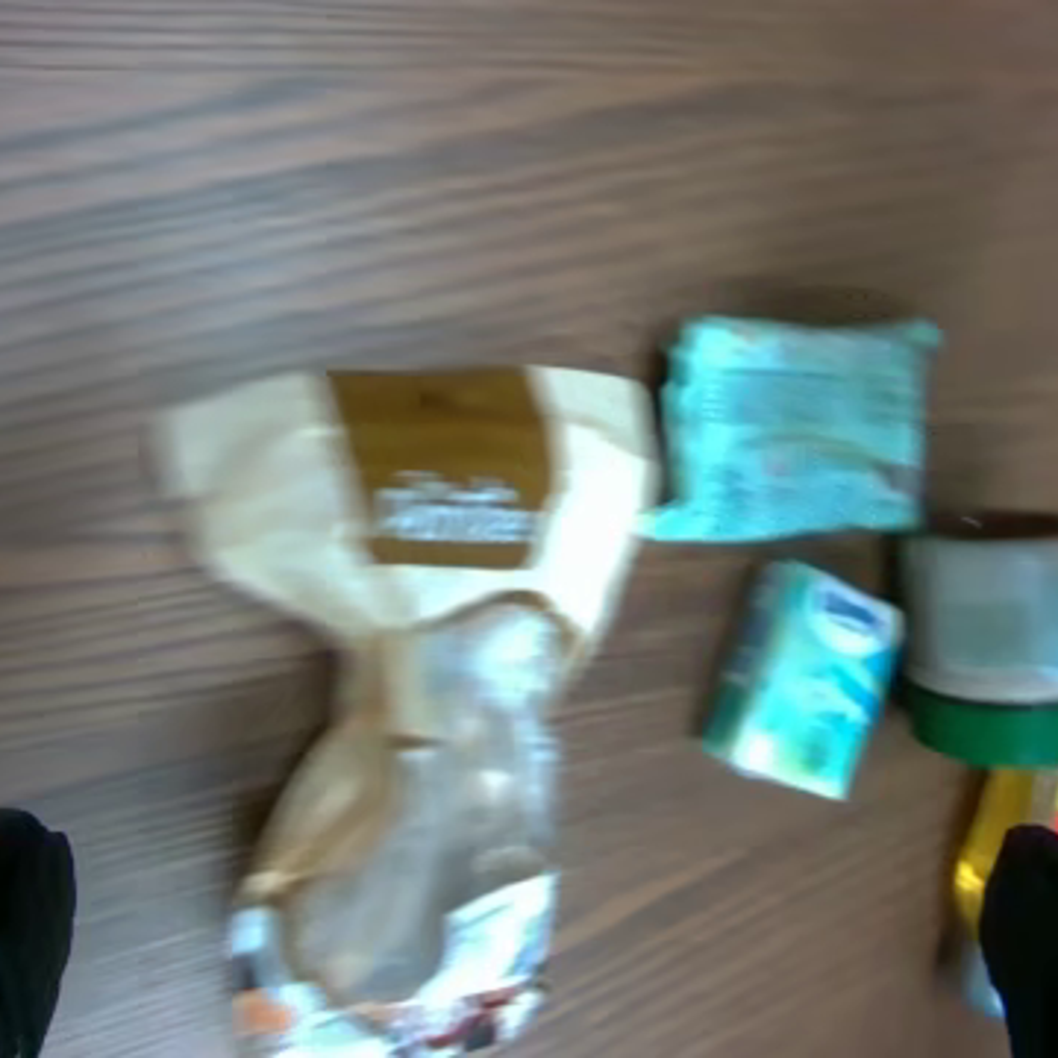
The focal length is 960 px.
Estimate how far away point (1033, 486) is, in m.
0.408
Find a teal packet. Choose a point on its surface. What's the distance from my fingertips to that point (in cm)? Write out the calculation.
Where the fingertips would meet: at (507, 869), depth ≈ 9.5 cm
Teal packet: at (792, 398), depth ≈ 32.4 cm
Ahead = object depth - fingertip depth = 32.4 - 9.5 = 22.9 cm
Right of the fingertips ≈ 9.4 cm
Down from the fingertips ≈ -7.9 cm
Straight-line distance = √(ahead² + right² + down²) = √(22.9² + 9.4² + (-7.9)²) = 26.0 cm
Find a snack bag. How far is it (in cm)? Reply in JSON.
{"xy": [418, 501], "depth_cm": 25.2}
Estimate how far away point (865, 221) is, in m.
0.359
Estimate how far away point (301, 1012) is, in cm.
25.1
